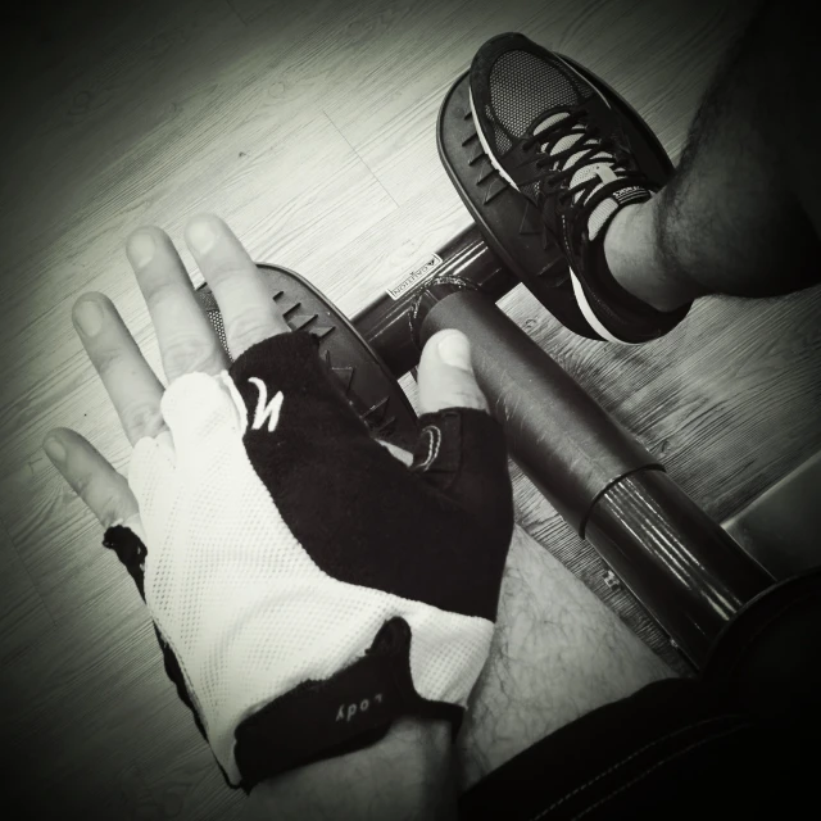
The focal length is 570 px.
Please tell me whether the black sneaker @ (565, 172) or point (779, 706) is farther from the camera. the black sneaker @ (565, 172)
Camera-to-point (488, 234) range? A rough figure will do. 395 mm
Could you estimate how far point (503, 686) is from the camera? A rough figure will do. 293 mm
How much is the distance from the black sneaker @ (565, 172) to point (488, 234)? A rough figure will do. 68 mm
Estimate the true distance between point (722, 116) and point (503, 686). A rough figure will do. 290 mm
